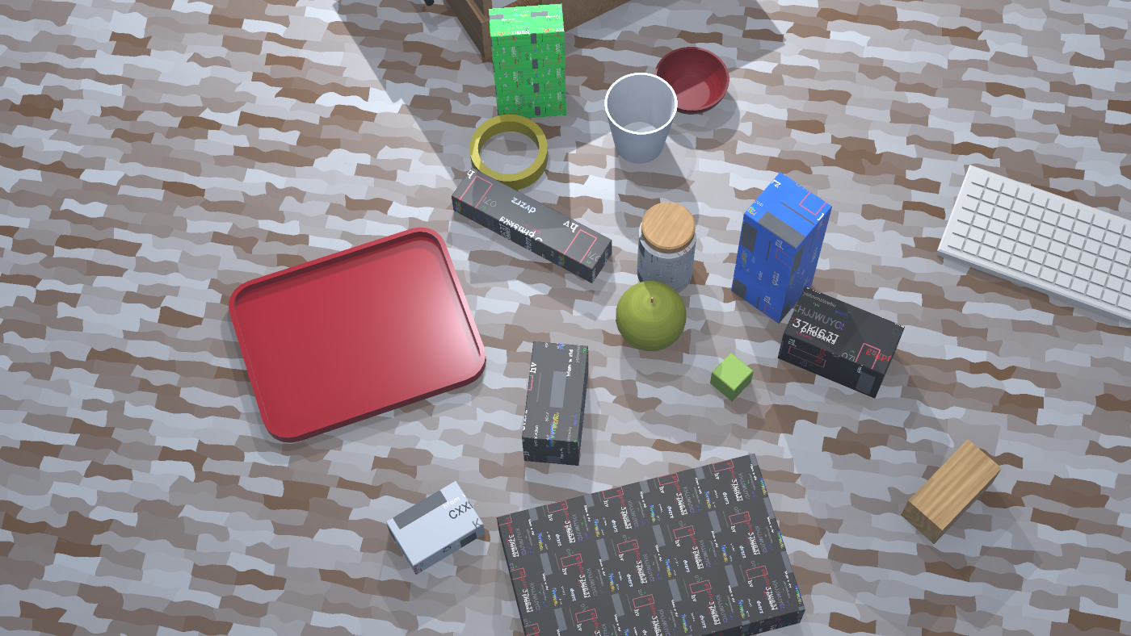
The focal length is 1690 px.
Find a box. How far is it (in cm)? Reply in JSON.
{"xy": [840, 341], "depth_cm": 192.8}
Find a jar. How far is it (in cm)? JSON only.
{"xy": [666, 245], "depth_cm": 192.5}
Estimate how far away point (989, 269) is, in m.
2.032
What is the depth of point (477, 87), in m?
2.166
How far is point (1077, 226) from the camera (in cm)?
204.8
